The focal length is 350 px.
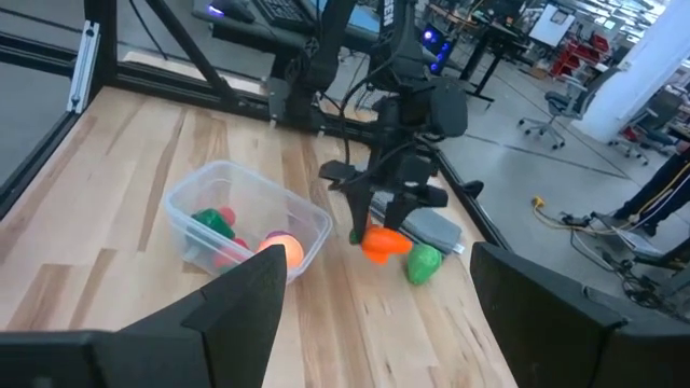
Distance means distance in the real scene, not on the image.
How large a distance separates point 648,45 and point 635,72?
1.071 feet

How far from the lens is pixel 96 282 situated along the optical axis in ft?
1.174

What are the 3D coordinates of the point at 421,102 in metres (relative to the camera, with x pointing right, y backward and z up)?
(0.093, -0.435, 0.117)

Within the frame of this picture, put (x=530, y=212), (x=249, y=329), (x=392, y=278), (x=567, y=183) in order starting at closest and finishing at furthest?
1. (x=249, y=329)
2. (x=392, y=278)
3. (x=530, y=212)
4. (x=567, y=183)

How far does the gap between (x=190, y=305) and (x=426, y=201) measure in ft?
1.475

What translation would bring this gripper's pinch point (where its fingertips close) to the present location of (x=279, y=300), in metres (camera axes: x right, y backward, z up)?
(-0.029, 0.011, -0.011)

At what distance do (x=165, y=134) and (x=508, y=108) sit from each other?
565.2cm

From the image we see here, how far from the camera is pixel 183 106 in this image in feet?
2.205

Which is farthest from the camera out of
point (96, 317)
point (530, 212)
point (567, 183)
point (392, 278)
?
point (567, 183)

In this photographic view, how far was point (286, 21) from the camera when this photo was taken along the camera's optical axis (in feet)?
3.352

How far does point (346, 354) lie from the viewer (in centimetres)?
40.0

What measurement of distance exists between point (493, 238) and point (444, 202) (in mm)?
241

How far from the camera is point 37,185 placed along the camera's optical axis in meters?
0.419

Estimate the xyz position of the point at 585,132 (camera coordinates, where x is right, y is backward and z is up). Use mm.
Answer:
(3535, -5106, 955)

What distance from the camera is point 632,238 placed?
9.798 feet

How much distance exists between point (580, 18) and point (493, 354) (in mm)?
6139

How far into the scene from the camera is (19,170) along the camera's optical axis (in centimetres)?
42.6

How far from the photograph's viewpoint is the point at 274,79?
85.6 centimetres

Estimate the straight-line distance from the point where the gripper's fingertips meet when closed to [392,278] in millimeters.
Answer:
427

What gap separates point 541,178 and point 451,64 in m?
2.416

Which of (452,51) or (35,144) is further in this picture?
(452,51)

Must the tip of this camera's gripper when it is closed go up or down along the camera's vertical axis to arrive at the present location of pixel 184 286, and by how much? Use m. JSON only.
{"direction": "down", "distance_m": 0.082}

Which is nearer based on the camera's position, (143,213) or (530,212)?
(143,213)

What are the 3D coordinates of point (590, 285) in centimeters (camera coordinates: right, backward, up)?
(172.8, -245.0, -62.4)

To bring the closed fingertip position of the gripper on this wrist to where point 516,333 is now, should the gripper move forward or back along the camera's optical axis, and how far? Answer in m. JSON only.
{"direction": "back", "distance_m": 0.026}

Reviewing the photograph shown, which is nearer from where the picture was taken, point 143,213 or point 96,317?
point 96,317

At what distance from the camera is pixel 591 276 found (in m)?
2.546
